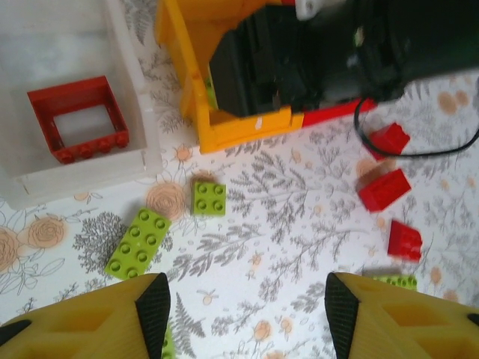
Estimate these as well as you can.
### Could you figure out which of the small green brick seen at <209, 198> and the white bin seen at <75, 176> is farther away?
the small green brick

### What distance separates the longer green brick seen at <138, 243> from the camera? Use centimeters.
25.7 centimeters

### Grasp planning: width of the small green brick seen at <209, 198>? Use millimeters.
33 millimeters

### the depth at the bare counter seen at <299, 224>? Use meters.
0.334 meters

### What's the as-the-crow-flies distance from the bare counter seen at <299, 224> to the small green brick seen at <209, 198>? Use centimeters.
11.3 centimeters

